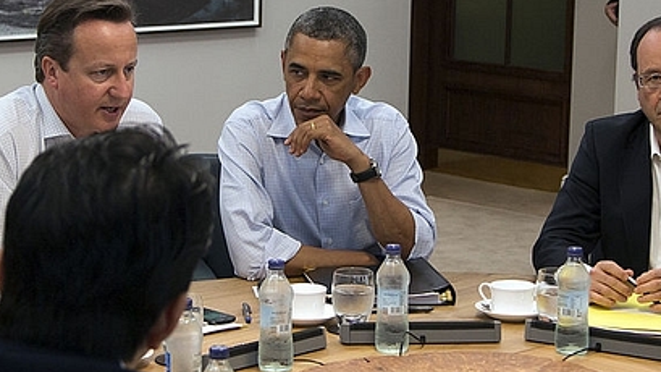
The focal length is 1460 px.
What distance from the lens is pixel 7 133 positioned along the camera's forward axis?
11.5ft

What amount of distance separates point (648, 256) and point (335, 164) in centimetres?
87

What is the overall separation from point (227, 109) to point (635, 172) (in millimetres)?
3208

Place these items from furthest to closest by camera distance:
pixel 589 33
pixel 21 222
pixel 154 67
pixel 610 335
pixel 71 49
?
pixel 589 33 → pixel 154 67 → pixel 71 49 → pixel 610 335 → pixel 21 222

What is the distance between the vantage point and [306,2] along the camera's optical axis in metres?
7.03

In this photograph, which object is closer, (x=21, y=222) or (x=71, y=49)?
(x=21, y=222)

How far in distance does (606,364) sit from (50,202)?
170 centimetres

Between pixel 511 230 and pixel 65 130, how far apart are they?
4.43 m

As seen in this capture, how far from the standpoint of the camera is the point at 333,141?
3.89 metres

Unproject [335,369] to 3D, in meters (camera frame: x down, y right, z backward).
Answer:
(0.36, 0.01, -2.91)

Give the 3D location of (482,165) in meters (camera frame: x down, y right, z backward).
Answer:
(-0.13, 0.97, -9.37)

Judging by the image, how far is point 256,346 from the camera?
293 cm

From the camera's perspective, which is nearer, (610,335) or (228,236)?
(610,335)

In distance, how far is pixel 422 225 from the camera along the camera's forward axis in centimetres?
393

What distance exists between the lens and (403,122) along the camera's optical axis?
4091 mm

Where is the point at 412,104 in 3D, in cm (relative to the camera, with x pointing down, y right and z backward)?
(-51, 52, -920)

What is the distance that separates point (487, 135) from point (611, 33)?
3.79ft

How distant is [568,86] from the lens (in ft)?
28.4

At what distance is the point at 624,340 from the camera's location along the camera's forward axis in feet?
10.0

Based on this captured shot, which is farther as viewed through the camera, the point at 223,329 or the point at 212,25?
the point at 212,25

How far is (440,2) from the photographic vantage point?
29.8 feet

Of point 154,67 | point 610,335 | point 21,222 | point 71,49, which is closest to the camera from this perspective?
point 21,222

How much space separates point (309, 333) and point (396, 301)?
0.65 ft
